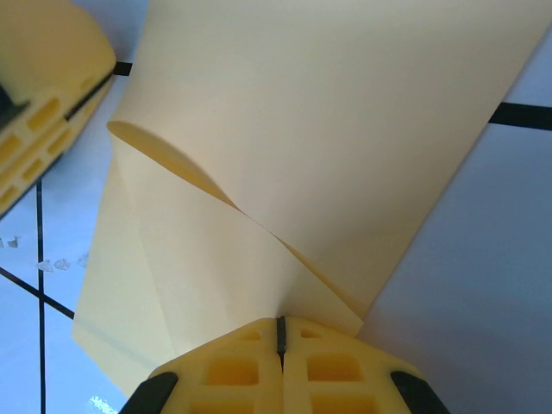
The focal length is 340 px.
What's the depth to the surface at (317, 260)? Answer: 3.4 inches.
How much further from the camera does the surface at (113, 121) appear to be than the sheet at (328, 129)? Answer: 1.3 inches.
the depth at the surface at (284, 33)? Answer: 3.2 inches.
Which has the lower depth value, the surface at (494, 401) or the surface at (68, 127)? Answer: The surface at (494, 401).
Say the depth of the surface at (86, 59). Answer: 3.3 inches.
